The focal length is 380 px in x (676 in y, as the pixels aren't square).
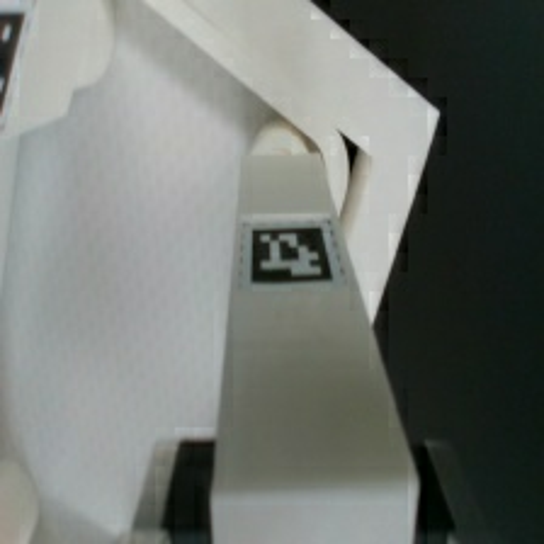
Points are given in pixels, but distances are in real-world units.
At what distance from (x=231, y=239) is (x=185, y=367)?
0.162 ft

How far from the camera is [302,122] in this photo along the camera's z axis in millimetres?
159

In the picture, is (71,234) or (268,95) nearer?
(268,95)

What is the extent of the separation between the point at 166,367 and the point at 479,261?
16.8 cm

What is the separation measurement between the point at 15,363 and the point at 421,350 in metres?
0.223

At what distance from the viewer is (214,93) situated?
0.602 feet

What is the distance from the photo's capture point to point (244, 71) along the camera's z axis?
0.156m

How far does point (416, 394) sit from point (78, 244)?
0.609 feet

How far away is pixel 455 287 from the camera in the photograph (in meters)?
0.200

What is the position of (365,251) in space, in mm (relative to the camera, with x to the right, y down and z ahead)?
(39, -4, 168)

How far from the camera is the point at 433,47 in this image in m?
0.179

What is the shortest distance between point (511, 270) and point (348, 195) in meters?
0.096

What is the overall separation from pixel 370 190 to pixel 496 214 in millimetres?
75

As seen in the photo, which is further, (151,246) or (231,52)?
(151,246)

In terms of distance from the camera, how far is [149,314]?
0.205 m

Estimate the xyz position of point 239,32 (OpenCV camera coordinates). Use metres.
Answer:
(-0.015, -0.053, 0.154)

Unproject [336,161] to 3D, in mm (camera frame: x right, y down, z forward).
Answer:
(25, -25, 161)

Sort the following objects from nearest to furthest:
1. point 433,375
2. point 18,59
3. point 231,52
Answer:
point 18,59 → point 231,52 → point 433,375

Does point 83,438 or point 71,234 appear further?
point 83,438

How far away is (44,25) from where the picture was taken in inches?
5.04

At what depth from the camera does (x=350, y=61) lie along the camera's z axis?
15.4 centimetres

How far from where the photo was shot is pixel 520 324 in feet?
0.664

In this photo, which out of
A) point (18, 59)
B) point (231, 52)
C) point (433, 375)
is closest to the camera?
point (18, 59)
